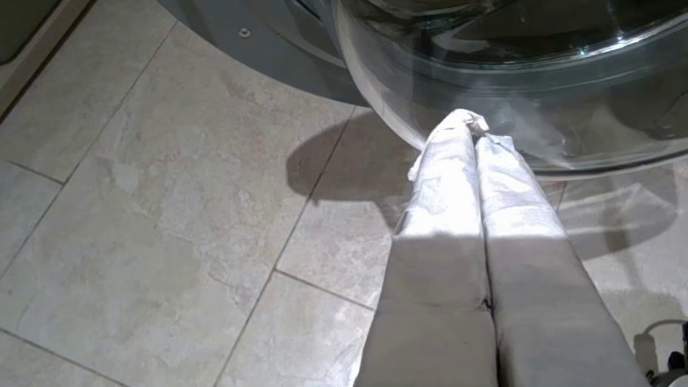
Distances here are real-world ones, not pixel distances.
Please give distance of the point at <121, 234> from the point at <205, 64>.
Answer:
0.285 m.
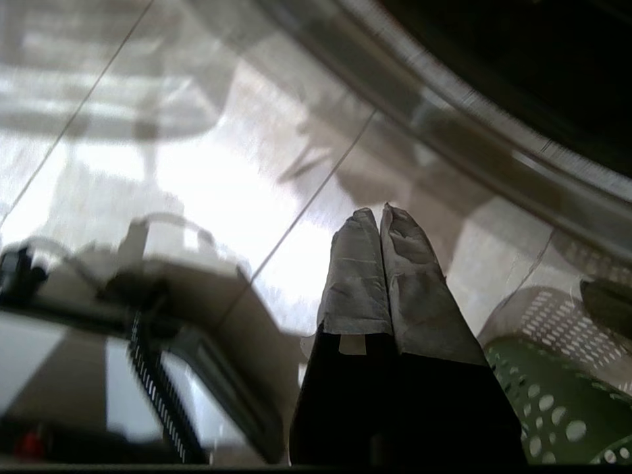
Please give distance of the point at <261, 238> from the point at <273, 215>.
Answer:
0.037 m.
